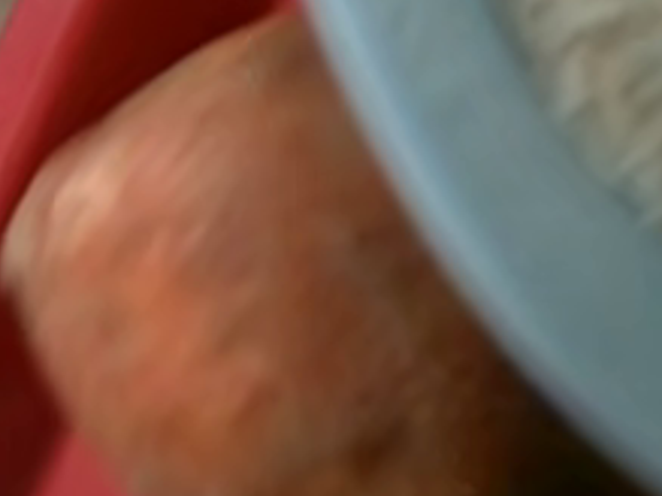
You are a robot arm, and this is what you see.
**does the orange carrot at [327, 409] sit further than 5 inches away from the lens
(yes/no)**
no

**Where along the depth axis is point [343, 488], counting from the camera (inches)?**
2.6

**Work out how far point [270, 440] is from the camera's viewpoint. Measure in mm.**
66

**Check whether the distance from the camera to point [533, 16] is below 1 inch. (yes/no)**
no

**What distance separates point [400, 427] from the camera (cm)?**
6.6

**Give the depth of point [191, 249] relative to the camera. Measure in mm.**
68

